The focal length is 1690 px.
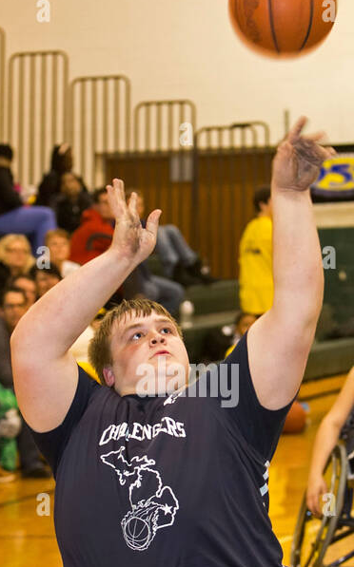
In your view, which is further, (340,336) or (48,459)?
(340,336)

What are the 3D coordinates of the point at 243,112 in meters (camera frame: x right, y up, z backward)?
(0.66, 1.71, -17.11)

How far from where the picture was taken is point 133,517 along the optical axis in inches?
123

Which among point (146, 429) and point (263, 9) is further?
point (263, 9)

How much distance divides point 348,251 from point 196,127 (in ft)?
6.88

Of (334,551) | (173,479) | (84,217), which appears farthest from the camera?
(84,217)

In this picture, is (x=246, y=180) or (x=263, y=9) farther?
(x=246, y=180)

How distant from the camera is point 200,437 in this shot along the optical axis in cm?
320

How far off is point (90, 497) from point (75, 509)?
0.13 feet

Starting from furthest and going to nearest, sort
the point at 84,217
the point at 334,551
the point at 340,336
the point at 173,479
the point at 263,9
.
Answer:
the point at 340,336, the point at 84,217, the point at 334,551, the point at 263,9, the point at 173,479

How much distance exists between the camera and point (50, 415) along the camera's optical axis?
10.7 feet

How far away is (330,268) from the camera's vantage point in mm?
15708

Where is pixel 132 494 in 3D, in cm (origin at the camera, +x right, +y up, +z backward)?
(-8, -39, -312)

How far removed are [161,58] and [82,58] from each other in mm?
814

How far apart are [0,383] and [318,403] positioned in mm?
4453

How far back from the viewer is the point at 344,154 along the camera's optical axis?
17066 millimetres

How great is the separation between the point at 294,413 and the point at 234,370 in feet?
28.8

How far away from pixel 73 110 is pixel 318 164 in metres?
14.4

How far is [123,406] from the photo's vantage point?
329 centimetres

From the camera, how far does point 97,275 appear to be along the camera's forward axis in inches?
124

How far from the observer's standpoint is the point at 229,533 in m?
3.13

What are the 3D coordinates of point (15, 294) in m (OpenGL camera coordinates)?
(-0.96, -0.07, -10.08)

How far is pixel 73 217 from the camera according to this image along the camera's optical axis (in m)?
13.7
